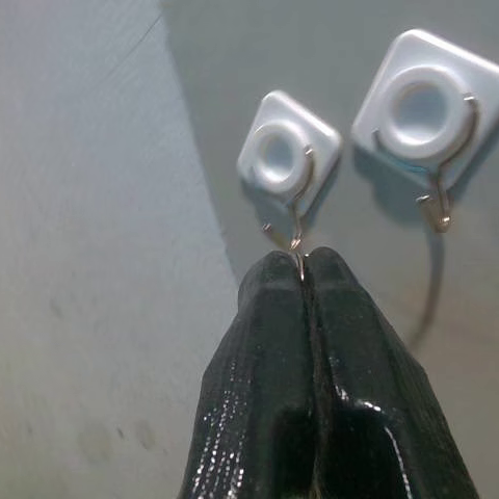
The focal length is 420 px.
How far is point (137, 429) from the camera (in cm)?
34.2
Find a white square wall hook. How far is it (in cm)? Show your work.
Pixel: (436, 101)
Edges: (373, 82), (486, 138)
Size in the image = sqrt((486 - 373)^2 + (138 - 82)^2) = 126 px
Actual size: about 4.3 cm
Distance = focal length * actual size / size in the image = 420 * 4.3 / 126 = 14.3 cm
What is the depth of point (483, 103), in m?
0.13
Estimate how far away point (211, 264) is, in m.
0.23
